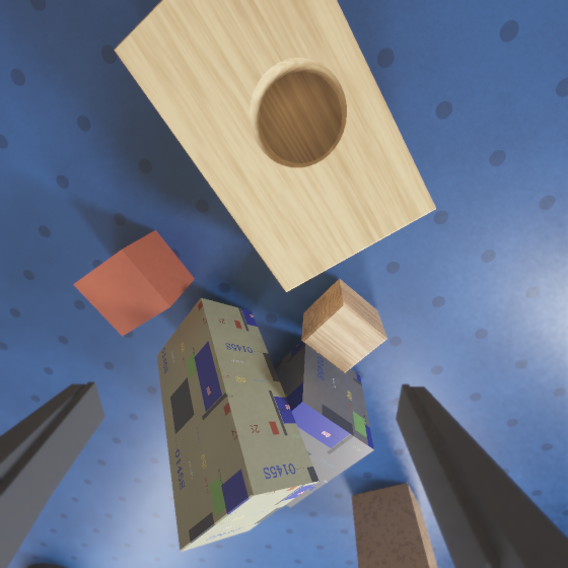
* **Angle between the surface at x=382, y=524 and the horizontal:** 90 deg
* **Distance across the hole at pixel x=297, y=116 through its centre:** 33mm
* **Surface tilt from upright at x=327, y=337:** 90 deg
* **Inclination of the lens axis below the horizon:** 65 deg
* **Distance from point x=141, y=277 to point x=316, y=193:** 91mm
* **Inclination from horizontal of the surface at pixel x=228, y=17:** 0 deg
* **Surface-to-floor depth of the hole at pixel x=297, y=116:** 25mm
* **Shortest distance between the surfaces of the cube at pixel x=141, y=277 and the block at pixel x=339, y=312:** 67mm
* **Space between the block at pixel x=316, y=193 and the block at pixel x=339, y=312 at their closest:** 23mm
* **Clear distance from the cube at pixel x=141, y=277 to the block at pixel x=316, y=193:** 56mm
